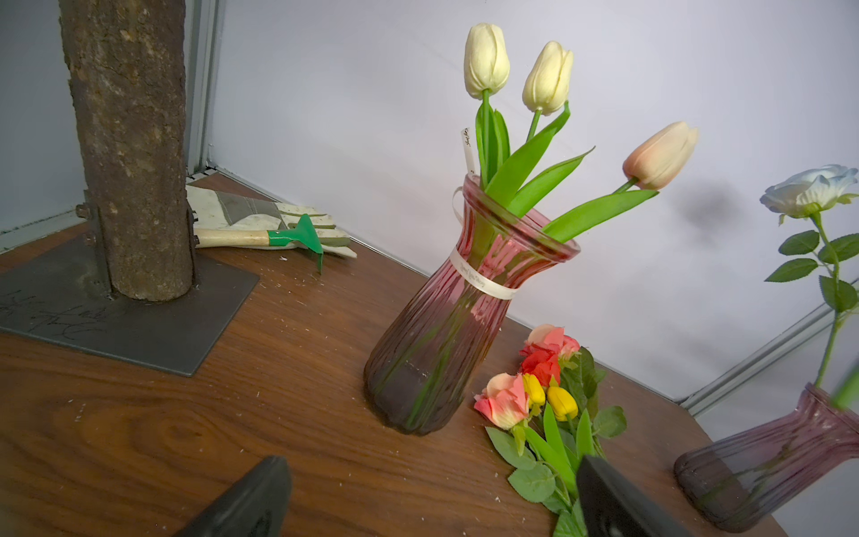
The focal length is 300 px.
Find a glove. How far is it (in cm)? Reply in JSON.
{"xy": [242, 213], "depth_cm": 41.3}
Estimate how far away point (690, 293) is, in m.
0.612
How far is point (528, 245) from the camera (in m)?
0.198
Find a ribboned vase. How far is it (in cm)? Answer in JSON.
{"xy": [433, 352], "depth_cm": 25.5}
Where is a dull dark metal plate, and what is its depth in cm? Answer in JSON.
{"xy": [93, 316], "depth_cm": 23.3}
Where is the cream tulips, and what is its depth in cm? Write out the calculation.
Pixel: (487, 61)
Opposite edges: (463, 61), (509, 61)
Span in the image = 509 - 463 = 46 px
True span: about 3.4 cm
Depth = focal length * true span / span in the image = 300 * 3.4 / 46 = 22.2 cm
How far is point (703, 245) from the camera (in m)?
0.561
